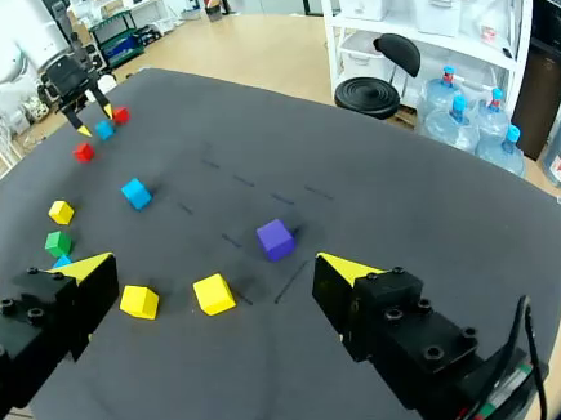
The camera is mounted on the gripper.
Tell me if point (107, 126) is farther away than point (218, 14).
no

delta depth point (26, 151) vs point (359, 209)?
1.791 m

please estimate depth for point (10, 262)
0.319 m

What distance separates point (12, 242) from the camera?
0.348 m

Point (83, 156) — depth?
0.454 m

